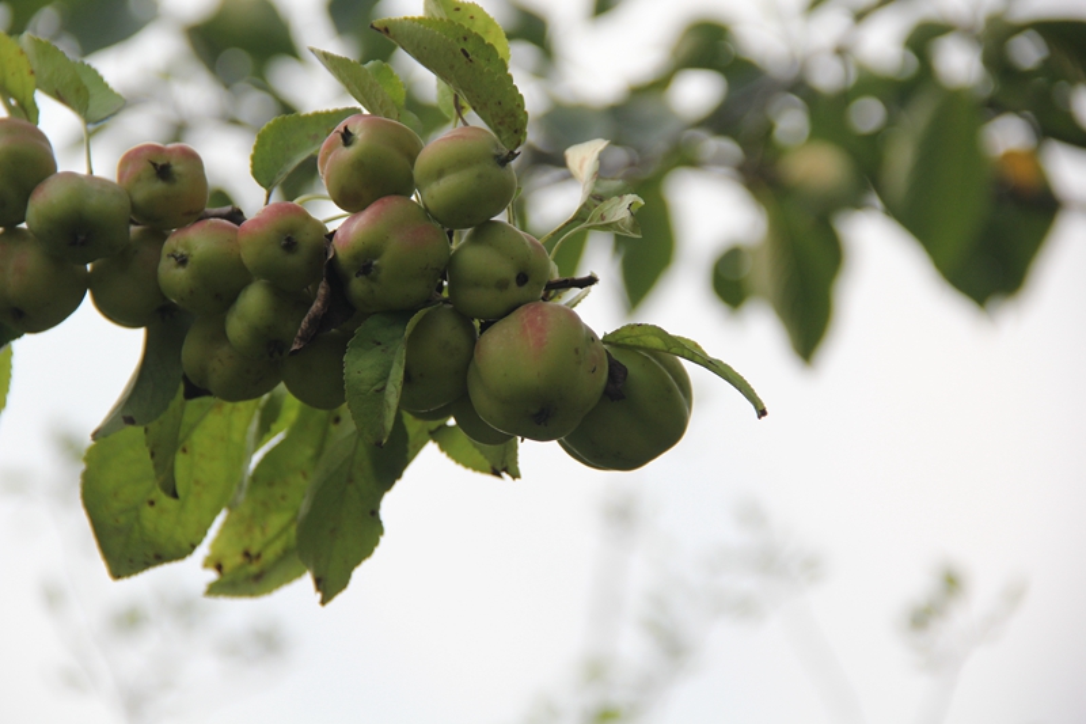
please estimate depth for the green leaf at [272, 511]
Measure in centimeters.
The camera is separated from the green leaf at [272, 511] by 42.6 centimeters.
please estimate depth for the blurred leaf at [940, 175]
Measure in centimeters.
The camera is separated from the blurred leaf at [940, 175] by 67.8 centimeters.
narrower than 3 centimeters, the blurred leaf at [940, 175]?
no
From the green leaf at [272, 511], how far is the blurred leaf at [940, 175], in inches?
Measured in 3D, the distance from the green leaf at [272, 511] to the blurred leaf at [940, 175] is 15.6 inches.
